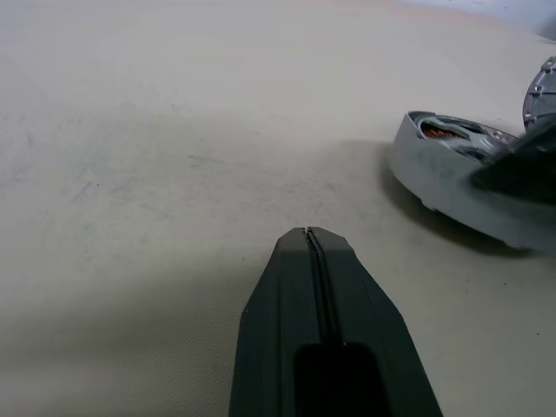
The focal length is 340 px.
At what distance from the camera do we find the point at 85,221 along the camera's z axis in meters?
0.125

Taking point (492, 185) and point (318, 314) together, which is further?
point (492, 185)

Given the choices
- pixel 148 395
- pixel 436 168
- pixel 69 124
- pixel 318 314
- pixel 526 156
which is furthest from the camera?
pixel 69 124

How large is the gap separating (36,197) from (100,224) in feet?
0.098

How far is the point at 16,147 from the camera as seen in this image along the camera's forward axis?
15.1 cm

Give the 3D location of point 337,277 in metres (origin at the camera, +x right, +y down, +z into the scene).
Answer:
(0.012, 0.014, 0.070)

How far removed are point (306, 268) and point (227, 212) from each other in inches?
2.85

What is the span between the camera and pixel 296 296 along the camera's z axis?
0.218 ft

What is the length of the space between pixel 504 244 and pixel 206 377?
14.0cm

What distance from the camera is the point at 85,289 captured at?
4.07 inches

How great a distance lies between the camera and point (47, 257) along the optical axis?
110mm

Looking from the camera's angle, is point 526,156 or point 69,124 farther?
point 69,124

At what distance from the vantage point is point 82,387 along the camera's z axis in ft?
0.274

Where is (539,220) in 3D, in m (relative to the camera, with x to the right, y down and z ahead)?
(0.100, 0.004, 0.128)

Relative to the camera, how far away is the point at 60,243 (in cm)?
11.5

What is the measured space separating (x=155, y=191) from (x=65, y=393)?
8.0 centimetres

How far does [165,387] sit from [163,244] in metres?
0.050

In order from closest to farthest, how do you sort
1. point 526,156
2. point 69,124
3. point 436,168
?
1. point 526,156
2. point 436,168
3. point 69,124

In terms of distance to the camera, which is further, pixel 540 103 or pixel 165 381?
pixel 540 103

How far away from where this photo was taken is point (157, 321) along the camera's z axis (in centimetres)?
9.9

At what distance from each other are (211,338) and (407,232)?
0.313 feet

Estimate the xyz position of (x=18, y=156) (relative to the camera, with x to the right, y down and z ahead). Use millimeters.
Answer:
(-112, -23, 146)

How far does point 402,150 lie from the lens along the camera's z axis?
0.155 meters
